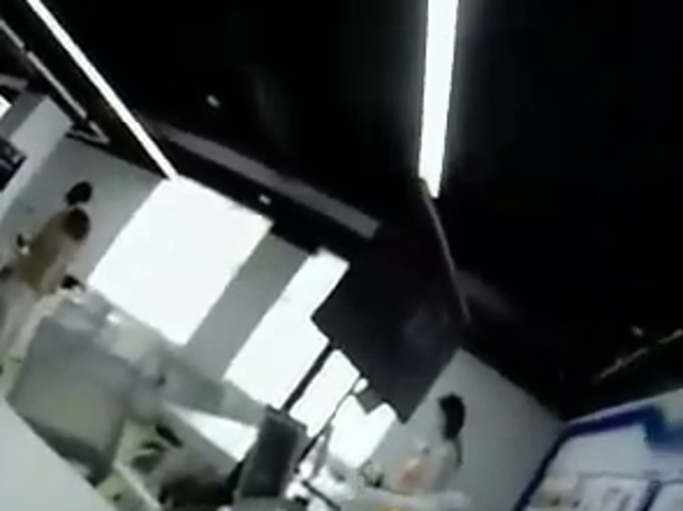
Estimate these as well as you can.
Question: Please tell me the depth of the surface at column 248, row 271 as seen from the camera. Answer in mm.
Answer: 5132 mm

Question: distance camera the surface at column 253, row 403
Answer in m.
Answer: 4.336 m

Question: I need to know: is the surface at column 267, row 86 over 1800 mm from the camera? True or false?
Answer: true

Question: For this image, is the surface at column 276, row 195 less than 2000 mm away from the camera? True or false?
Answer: false

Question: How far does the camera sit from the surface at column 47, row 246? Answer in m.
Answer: 3.059 m

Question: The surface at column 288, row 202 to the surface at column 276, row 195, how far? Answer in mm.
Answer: 127 mm

